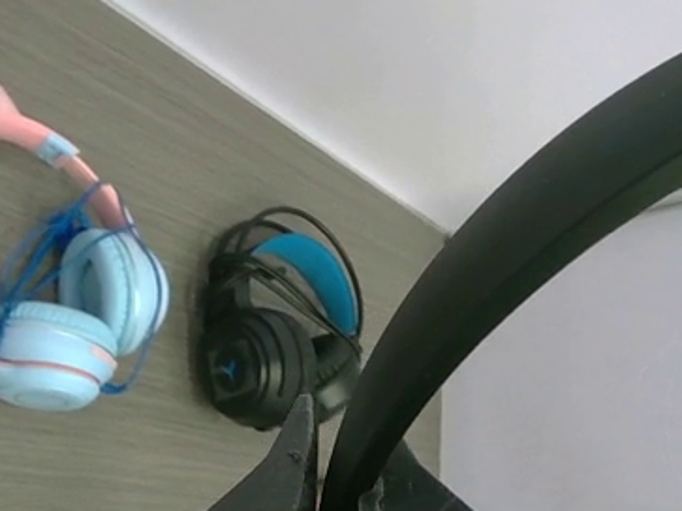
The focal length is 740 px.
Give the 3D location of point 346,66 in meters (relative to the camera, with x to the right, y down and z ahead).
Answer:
(0.006, -0.181, 0.732)

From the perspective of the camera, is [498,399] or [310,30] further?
[498,399]

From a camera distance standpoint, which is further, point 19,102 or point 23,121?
point 19,102

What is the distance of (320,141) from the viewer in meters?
0.839

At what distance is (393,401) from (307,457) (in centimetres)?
2.6

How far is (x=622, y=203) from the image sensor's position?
8.1 cm

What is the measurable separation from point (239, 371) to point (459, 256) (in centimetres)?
51.2

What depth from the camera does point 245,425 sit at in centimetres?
61.0

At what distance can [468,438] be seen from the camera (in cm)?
95.5

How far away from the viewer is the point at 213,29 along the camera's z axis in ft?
2.263

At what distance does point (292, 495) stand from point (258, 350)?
0.493 m

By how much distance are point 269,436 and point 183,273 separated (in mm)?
173

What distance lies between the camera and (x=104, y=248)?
0.508 m

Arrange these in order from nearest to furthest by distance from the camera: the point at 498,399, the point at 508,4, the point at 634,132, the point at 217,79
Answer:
1. the point at 634,132
2. the point at 508,4
3. the point at 217,79
4. the point at 498,399

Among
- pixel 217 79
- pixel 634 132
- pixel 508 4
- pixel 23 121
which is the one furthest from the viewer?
pixel 217 79

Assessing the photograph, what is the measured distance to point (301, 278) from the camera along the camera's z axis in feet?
2.444

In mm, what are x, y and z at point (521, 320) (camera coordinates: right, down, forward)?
(240, 87, 972)

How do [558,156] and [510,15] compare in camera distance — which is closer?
[558,156]

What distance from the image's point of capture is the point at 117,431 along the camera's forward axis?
0.557 meters

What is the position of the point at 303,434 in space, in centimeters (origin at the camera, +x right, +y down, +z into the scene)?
(-0.6, 3.1, 12.5)

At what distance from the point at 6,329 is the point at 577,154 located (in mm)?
433

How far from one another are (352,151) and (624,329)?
0.390m

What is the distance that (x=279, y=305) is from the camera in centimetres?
67.3
